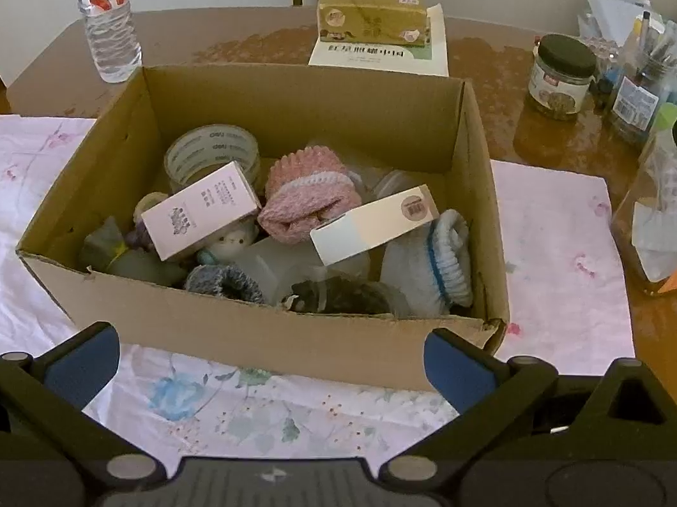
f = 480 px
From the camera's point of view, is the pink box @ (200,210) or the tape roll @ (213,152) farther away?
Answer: The tape roll.
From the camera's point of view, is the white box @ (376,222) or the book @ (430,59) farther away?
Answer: The book.
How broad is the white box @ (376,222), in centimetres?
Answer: 2.5 centimetres.
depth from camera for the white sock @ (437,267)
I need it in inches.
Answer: 11.4 inches.
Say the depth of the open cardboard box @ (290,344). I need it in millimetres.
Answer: 265 millimetres.
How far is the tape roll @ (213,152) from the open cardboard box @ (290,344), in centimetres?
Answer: 23.3 centimetres.
